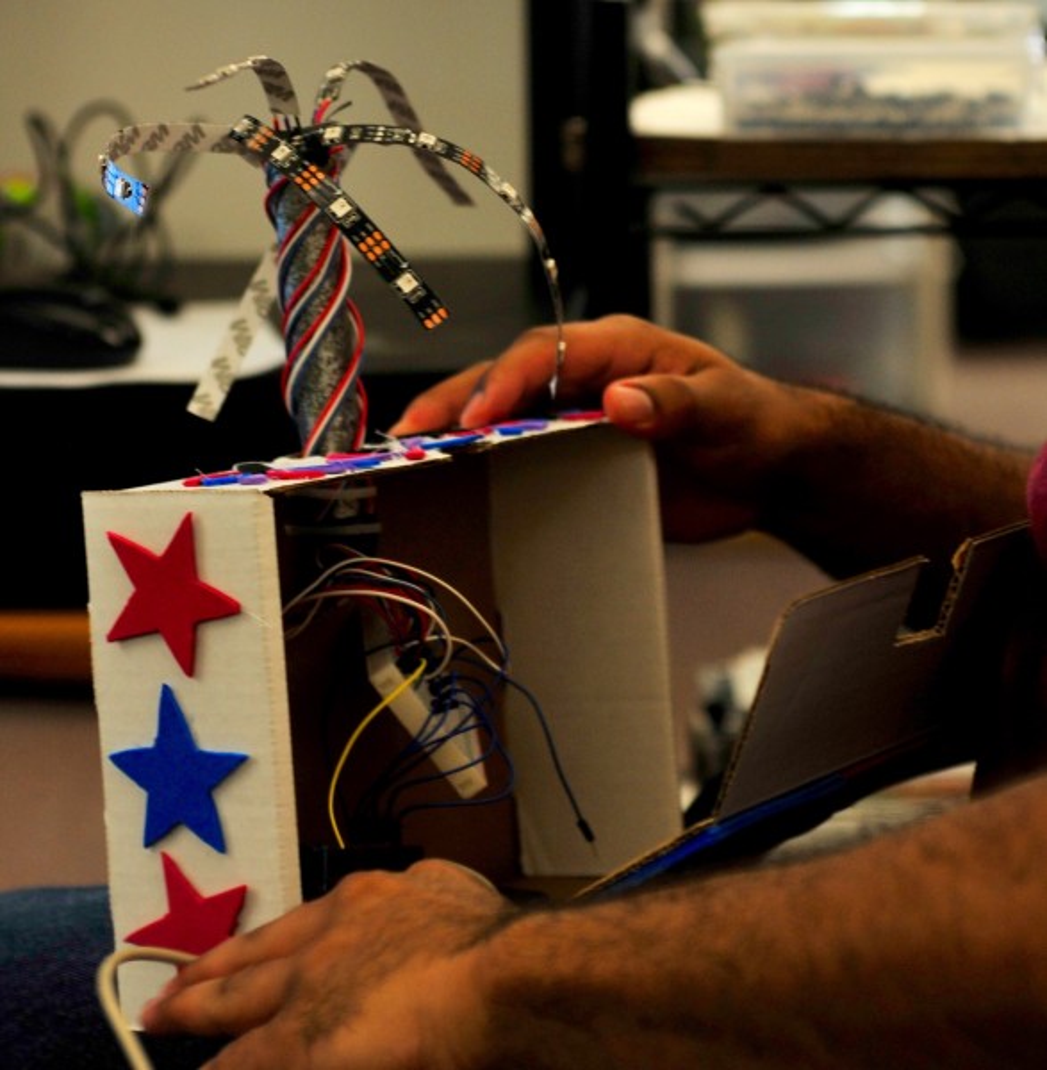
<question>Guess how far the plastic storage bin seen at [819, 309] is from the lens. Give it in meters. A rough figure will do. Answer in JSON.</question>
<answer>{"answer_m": 3.07}</answer>
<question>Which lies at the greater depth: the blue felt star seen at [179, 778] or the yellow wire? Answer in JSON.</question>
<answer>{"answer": "yellow wire"}</answer>
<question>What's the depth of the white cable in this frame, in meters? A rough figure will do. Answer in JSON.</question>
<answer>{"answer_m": 0.90}</answer>
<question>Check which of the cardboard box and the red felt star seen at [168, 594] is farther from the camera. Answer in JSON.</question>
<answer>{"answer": "cardboard box"}</answer>
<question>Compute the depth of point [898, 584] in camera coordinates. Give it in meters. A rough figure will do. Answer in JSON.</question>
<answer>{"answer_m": 1.05}</answer>
